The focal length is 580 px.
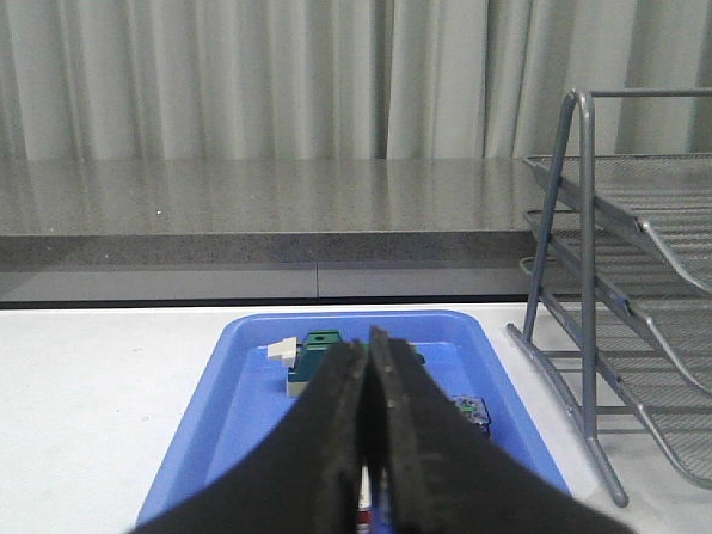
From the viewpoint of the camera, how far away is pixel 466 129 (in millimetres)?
1253

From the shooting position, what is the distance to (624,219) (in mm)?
388

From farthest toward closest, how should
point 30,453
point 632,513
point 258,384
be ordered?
point 258,384
point 30,453
point 632,513

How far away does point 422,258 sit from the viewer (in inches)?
28.37

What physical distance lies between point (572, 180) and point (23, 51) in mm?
1159

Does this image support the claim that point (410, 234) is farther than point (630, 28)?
No

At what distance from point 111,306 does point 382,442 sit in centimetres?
71.4

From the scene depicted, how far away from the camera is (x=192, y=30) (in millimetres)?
1220

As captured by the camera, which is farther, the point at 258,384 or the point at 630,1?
the point at 630,1

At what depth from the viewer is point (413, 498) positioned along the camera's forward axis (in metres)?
0.071

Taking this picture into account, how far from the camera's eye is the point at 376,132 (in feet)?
4.155

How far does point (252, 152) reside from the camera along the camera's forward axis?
1.272 metres

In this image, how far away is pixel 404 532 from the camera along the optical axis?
0.237 feet

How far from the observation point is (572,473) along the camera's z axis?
1.417 ft

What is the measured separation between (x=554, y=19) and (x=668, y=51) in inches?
10.02

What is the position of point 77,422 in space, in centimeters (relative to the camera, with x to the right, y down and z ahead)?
(-23.3, 12.9, 50.3)

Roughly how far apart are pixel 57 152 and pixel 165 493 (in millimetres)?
1109

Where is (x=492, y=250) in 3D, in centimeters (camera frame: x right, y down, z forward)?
(16.7, -2.1, 71.3)

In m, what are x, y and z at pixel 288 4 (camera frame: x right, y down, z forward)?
(-0.137, -0.532, 1.174)

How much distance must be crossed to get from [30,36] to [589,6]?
3.748 ft

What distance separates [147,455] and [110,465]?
2.6cm

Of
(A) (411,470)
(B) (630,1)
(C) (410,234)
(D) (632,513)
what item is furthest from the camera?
(B) (630,1)

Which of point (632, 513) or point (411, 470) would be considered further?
point (632, 513)
